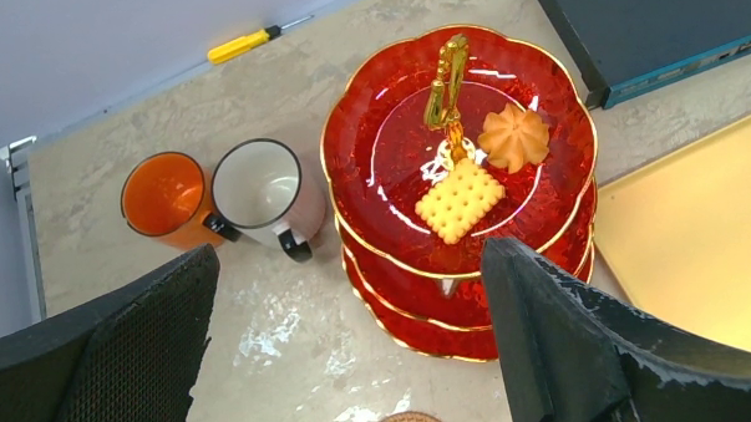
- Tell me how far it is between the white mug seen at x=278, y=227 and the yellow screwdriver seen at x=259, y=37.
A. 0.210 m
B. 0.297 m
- B. 0.297 m
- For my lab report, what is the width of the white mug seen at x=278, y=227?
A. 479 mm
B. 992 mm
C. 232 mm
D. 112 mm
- D. 112 mm
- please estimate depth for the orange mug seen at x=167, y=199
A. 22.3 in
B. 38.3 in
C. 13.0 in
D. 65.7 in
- A. 22.3 in
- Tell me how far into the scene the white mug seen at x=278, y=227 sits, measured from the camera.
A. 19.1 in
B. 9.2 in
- A. 19.1 in
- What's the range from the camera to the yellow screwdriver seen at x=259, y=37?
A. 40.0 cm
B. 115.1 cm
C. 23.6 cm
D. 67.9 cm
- D. 67.9 cm
